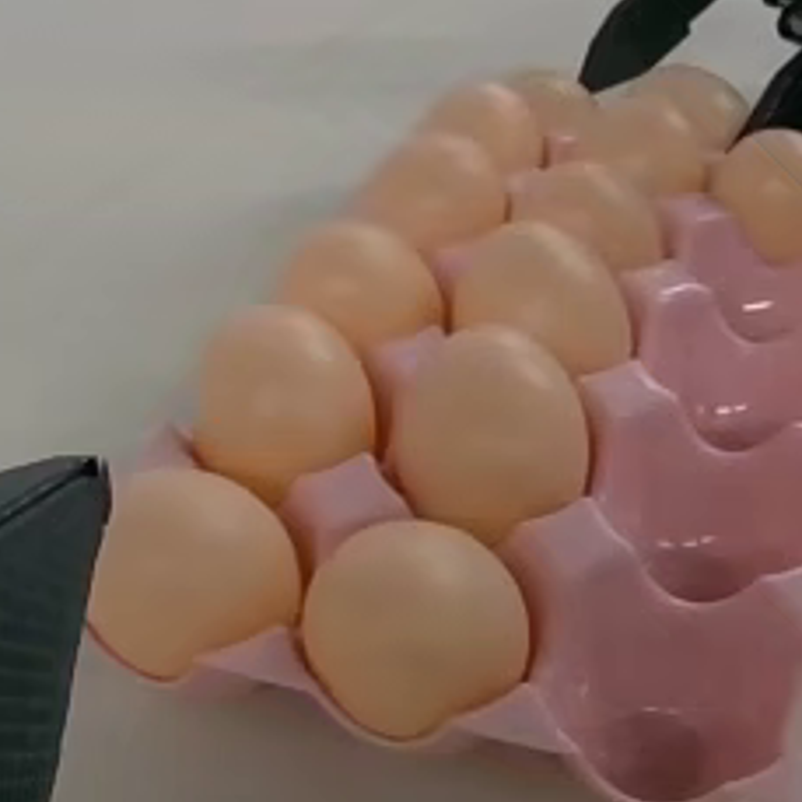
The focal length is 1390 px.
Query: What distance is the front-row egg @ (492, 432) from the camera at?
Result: Approximately 0.264 metres.
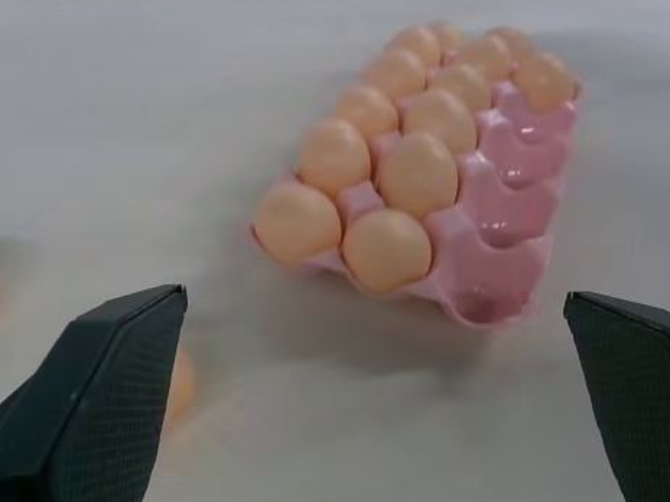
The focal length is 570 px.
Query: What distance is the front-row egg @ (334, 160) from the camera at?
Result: Approximately 0.275 metres.
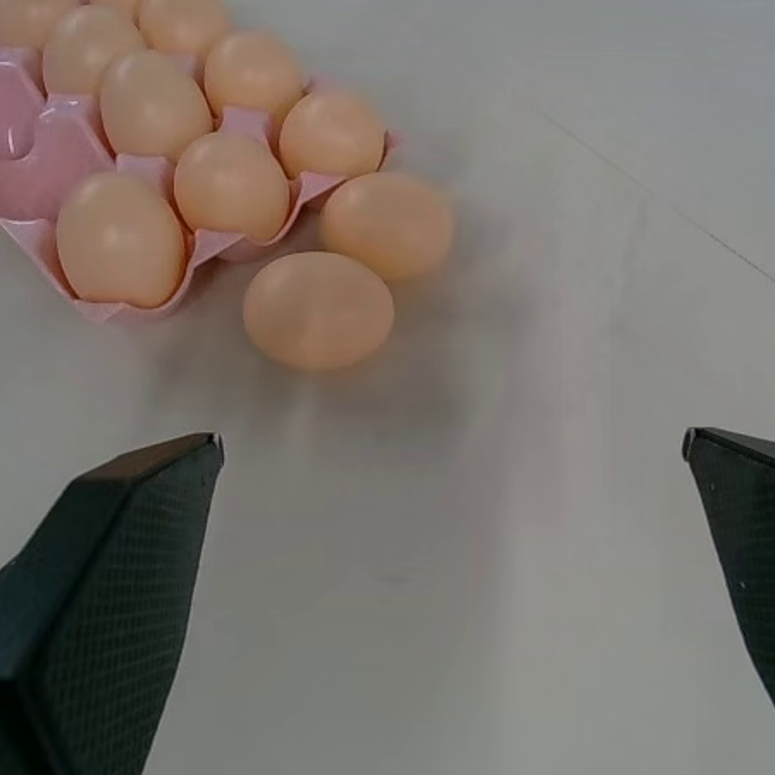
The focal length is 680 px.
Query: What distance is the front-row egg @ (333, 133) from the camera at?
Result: Approximately 0.257 metres.
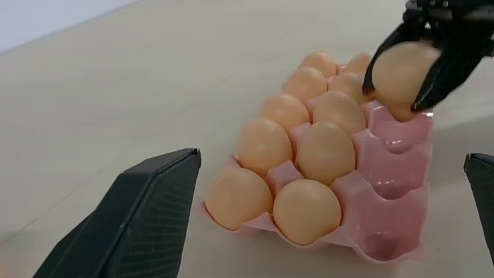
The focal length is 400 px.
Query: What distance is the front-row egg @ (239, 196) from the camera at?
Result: Approximately 0.230 metres.
